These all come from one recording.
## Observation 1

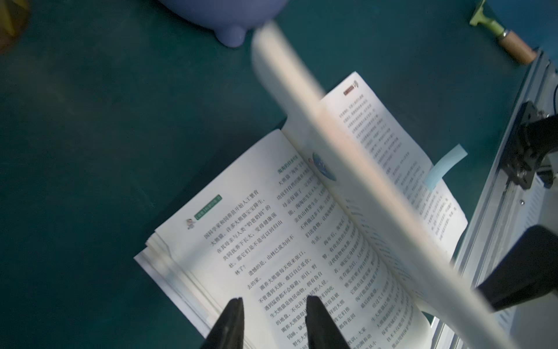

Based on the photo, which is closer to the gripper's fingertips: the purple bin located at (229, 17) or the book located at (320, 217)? the book
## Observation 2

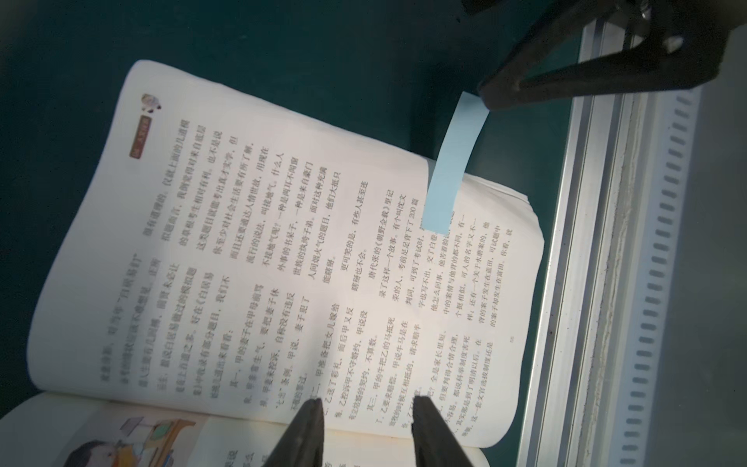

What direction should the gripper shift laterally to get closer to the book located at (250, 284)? left
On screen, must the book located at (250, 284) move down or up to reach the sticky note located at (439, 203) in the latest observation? up
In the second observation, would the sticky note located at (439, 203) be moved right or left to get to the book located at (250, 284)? left
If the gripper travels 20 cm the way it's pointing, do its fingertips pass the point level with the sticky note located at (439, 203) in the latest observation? yep
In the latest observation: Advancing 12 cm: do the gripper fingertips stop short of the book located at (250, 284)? nope
